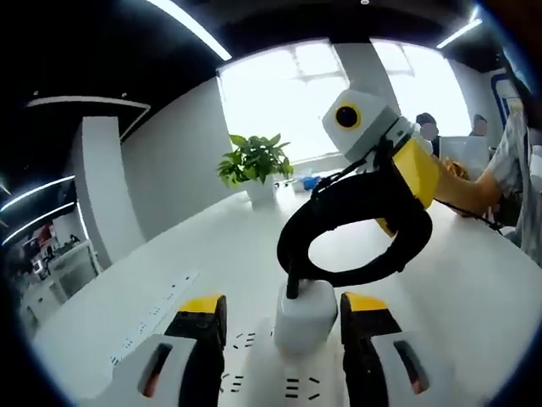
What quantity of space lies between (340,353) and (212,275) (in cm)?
26.5

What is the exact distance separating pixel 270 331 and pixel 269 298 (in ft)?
0.191

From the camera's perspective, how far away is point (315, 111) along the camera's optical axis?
1954 millimetres

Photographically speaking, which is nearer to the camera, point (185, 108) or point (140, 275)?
point (140, 275)

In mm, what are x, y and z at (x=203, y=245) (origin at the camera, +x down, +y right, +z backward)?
(91, -220, -483)

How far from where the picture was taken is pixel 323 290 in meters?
0.102

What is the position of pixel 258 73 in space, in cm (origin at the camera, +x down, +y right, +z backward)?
(-188.9, -28.2, -185.9)

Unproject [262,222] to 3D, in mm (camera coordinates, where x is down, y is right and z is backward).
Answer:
(27, -54, -555)

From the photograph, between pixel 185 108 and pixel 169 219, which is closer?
pixel 185 108

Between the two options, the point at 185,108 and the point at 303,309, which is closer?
the point at 303,309

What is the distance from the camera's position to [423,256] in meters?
0.190

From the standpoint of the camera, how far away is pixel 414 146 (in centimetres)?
7.2

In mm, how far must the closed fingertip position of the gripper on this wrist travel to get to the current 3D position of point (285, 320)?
37

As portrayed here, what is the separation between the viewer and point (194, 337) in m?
0.060

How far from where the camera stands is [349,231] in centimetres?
34.1

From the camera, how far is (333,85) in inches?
71.00

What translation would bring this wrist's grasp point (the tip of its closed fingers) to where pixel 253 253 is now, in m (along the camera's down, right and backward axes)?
(0.031, -0.051, -0.234)

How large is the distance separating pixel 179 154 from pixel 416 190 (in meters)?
2.783

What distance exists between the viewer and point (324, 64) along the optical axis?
1.715 metres

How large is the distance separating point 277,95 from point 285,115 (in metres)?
0.315

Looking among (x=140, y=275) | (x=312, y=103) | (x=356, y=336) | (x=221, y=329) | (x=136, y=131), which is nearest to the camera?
(x=356, y=336)

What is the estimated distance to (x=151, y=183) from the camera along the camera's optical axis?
240.3 cm

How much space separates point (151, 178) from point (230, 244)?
286.6 centimetres

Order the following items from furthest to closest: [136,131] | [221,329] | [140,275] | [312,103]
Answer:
[136,131]
[312,103]
[140,275]
[221,329]

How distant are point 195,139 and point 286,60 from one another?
65.91 inches

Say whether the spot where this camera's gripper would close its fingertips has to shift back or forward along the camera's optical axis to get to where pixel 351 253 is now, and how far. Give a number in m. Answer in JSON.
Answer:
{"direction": "forward", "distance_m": 0.144}

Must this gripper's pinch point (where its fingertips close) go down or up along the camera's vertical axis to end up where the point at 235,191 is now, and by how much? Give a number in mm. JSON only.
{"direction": "up", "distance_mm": 344}
